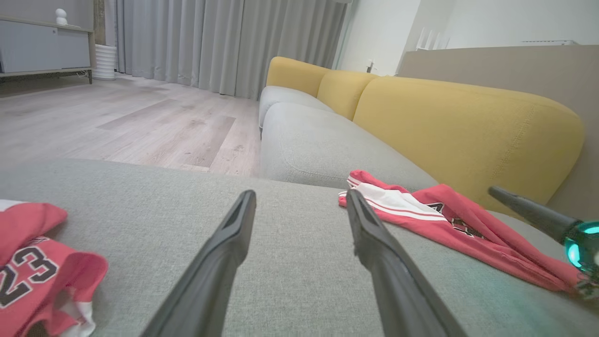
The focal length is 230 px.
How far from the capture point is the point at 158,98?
2.256m

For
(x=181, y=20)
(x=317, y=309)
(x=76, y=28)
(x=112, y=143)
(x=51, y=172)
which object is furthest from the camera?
(x=181, y=20)

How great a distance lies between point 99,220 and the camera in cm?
23.1

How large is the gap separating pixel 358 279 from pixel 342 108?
5.597ft

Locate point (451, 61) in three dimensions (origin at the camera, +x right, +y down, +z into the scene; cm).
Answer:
(84.7, -65.9, 124.6)

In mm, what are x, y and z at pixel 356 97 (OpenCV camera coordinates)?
(404, -583, 1633)

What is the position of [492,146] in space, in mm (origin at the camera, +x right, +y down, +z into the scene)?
(564, -95, 654)

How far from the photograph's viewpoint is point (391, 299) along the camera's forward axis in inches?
2.73

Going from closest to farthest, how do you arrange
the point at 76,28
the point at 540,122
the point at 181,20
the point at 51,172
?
the point at 51,172 → the point at 540,122 → the point at 76,28 → the point at 181,20

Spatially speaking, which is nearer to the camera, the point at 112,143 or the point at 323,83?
the point at 112,143

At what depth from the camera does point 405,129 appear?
3.427 feet

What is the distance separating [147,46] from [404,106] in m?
3.454

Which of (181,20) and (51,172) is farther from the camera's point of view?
(181,20)

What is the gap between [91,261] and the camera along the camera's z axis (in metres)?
0.153

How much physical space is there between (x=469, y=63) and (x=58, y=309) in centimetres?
157.1

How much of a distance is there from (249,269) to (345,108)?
1682 mm

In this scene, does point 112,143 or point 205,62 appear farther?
point 205,62

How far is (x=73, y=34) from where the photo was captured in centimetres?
180.6

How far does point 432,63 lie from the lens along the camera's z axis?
1.393 m

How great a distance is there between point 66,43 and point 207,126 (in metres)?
1.392

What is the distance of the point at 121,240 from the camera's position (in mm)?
212

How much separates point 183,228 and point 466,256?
366mm

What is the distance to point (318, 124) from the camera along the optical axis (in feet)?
3.285
